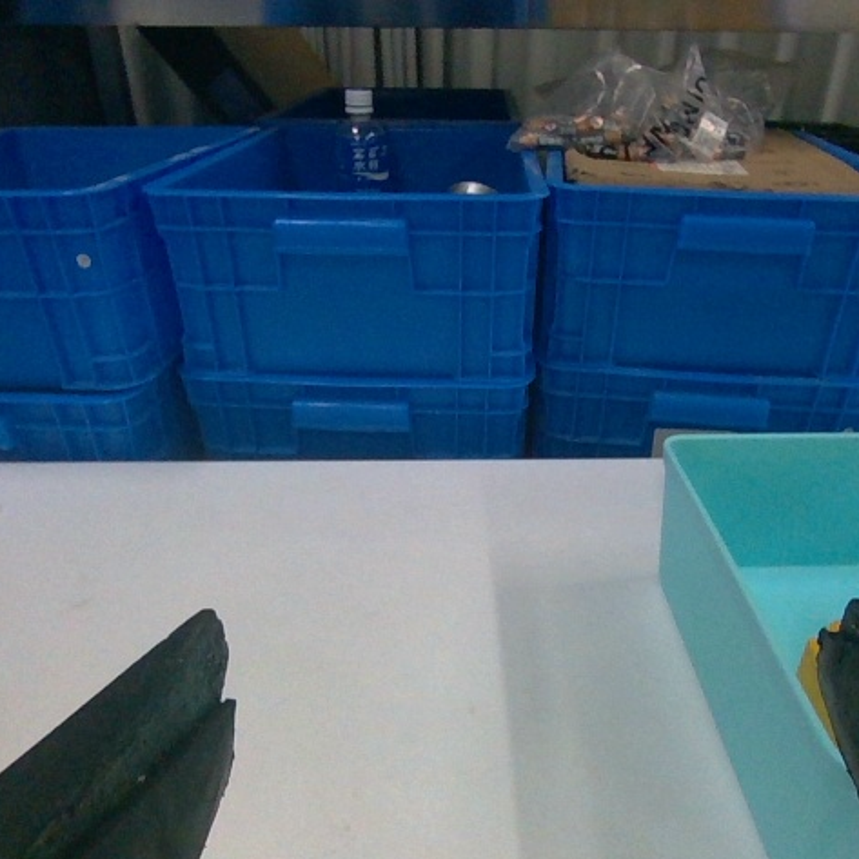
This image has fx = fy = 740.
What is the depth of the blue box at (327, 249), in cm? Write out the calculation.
Real span ≈ 29.4 cm
Opposite edges: (169, 248), (537, 252)
Span in pixels = sqrt((537 - 169)^2 + (252 - 248)^2) = 368 px
Distance from the camera = focal length * real span / span in pixels = 740 * 29.4 / 368 = 59.1 cm
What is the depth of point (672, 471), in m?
0.424
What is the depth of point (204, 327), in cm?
61.9
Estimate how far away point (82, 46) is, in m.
1.078
